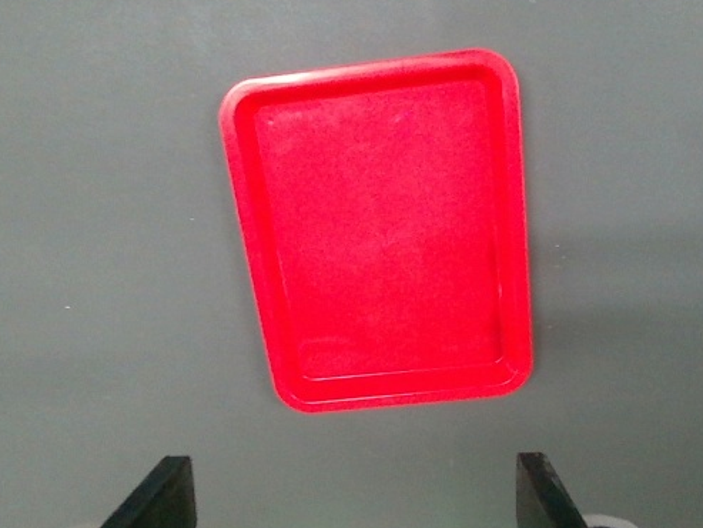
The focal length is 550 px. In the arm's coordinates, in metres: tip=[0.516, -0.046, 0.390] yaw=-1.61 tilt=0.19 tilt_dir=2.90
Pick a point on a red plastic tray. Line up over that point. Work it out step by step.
Red plastic tray: at (377, 171)
Spot straight below the gripper: (396, 234)
Error right in the picture ≈ -0.016 m
Error up in the picture ≈ 0.061 m
Picture right, in the arm's axes = (cos(yaw), sin(yaw)) = (cos(-1.61), sin(-1.61)) = (-0.039, -0.999)
Picture up, in the arm's axes = (-sin(yaw), cos(yaw)) = (0.999, -0.039)
Move = error right × picture right + error up × picture up = -0.016 × (-0.039, -0.999) + 0.061 × (0.999, -0.039) = (0.062, 0.014) m
Target = tip + move = (0.516, -0.046) + (0.062, 0.014) = (0.578, -0.032) m
Length of the move = √(0.062² + 0.014²) = 0.064 m
Lined up before moving (within 0.02 m)? 0.064 ≥ 0.02, so no
